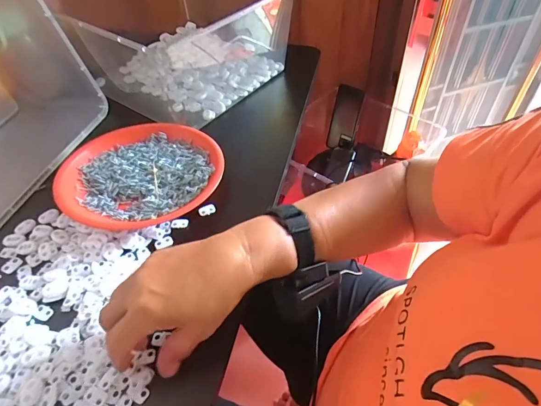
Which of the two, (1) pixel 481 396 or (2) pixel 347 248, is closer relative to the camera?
(1) pixel 481 396

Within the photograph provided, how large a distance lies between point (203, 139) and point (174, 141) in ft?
0.149

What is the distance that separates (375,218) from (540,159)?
0.527ft

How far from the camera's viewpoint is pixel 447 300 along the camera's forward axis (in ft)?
0.737

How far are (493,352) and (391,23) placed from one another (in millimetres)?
758

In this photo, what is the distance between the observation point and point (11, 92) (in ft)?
1.959

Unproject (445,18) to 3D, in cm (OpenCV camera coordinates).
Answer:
(37.1, -39.2, 73.4)

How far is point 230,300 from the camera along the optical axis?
298mm

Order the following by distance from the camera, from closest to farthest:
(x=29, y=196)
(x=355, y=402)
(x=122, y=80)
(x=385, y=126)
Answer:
(x=355, y=402) < (x=29, y=196) < (x=122, y=80) < (x=385, y=126)

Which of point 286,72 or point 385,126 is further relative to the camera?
point 385,126

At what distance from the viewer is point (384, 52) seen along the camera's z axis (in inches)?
32.33

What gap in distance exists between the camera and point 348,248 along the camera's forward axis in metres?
0.346

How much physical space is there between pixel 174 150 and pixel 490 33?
74.4 cm

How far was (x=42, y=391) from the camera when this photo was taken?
0.319 metres

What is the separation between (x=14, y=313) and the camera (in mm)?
370

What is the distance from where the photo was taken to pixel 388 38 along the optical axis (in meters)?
0.792

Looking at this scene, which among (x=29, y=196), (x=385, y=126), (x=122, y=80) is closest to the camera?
(x=29, y=196)

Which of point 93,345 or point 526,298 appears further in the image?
point 93,345

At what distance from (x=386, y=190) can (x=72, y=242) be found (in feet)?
1.148

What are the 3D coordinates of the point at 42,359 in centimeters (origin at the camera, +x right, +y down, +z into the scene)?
(-20.2, 14.0, 33.8)

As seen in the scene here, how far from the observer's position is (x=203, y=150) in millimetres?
500

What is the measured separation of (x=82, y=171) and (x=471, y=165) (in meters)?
0.447

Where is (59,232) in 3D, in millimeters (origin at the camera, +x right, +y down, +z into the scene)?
(-240, 34, 433)
